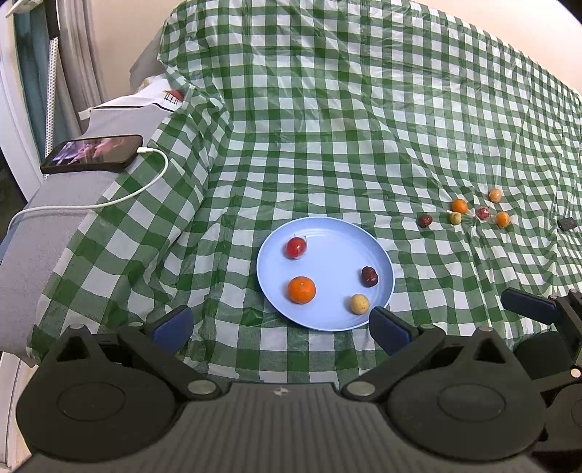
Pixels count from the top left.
distance camera to the light blue plate near (327, 237) (centimeters) = 43.9
camera-to-red fruit near (295, 247) distance (centimeters) = 39.8
lens-to-dark date near (369, 277) distance (centimeters) = 37.4
the light blue plate near (327, 237)–the phone near (93, 154) distance (centimeters) = 38.4
